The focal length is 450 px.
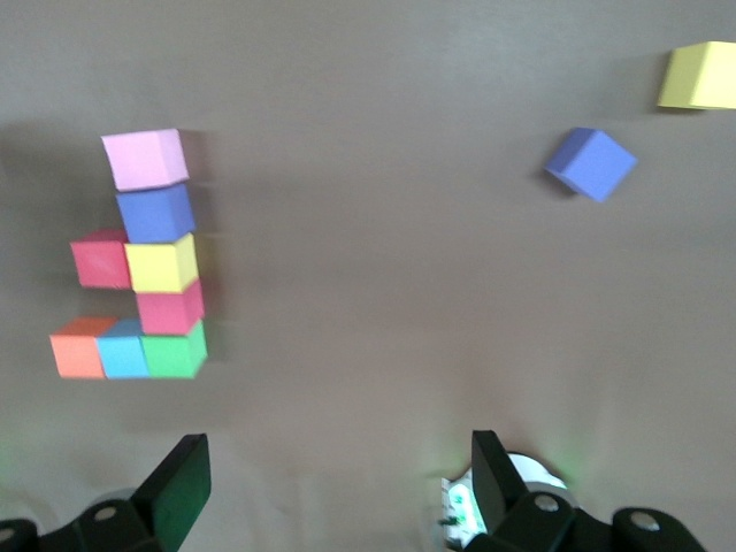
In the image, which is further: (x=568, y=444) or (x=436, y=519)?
(x=436, y=519)

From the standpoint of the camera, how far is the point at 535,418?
0.70 metres

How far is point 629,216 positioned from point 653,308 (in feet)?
0.48

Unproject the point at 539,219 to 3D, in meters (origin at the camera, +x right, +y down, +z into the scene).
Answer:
(0.222, -0.077, 0.584)

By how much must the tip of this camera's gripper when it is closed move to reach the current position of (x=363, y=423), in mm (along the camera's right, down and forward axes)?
(0, 172, 541)

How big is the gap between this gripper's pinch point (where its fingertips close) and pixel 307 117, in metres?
0.46

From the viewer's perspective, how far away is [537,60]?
516 mm

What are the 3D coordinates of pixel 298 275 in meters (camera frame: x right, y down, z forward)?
(-0.100, -0.003, 0.616)

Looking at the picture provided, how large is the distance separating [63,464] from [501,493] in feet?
2.85

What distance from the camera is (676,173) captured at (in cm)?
56.1

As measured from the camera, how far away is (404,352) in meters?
0.66

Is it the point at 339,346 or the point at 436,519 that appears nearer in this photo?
the point at 339,346

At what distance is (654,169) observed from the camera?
1.836 ft

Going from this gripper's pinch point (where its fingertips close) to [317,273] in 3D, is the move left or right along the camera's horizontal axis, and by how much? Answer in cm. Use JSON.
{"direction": "left", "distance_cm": 6.2}

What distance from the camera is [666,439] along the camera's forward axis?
2.329ft

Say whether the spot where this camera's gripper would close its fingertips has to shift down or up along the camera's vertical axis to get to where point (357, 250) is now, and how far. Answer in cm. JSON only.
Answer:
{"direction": "up", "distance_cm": 9.7}

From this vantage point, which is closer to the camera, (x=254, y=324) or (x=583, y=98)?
(x=583, y=98)

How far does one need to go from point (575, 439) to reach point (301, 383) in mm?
448

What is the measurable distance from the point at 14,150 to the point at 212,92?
0.882ft

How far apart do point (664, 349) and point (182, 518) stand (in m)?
0.71

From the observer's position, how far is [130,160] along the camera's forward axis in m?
0.50

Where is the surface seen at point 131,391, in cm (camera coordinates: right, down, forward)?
(-37.2, 17.7, 68.7)

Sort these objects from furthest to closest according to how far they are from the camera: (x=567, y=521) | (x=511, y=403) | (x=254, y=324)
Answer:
(x=511, y=403) > (x=254, y=324) > (x=567, y=521)

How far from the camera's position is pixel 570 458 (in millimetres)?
726

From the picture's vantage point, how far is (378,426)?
70.6 centimetres

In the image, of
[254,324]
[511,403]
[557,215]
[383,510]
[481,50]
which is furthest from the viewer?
[383,510]

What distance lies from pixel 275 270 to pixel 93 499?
0.55 meters
